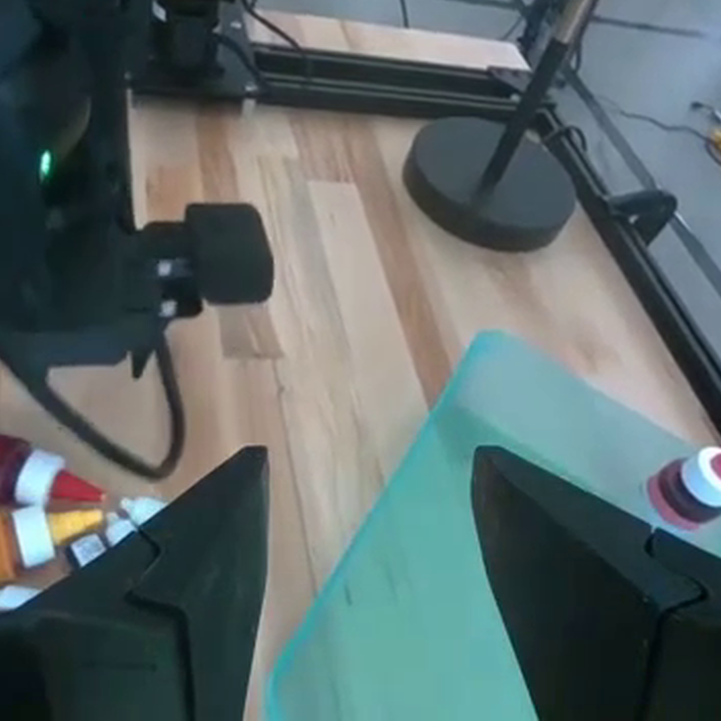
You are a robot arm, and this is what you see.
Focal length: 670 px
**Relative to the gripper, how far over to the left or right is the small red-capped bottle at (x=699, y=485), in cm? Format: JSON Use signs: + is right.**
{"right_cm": 18.7}

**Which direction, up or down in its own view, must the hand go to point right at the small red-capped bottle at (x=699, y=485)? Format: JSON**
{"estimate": "down"}

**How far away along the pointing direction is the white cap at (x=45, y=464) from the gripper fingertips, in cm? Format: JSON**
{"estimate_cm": 19.3}

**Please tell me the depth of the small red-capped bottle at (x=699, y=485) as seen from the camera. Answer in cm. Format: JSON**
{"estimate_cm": 33.3}

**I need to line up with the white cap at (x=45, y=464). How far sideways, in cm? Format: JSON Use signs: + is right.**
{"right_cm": -14.1}

